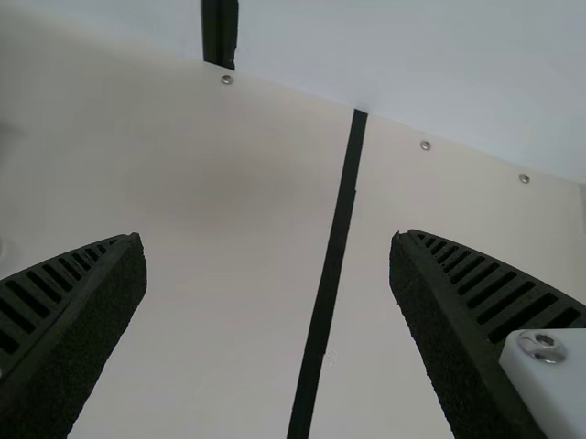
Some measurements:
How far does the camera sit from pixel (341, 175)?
409 mm
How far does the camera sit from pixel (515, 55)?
344 mm
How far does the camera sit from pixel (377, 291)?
362 mm
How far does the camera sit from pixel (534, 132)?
420 mm
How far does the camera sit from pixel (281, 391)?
308 mm
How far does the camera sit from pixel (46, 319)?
73 mm
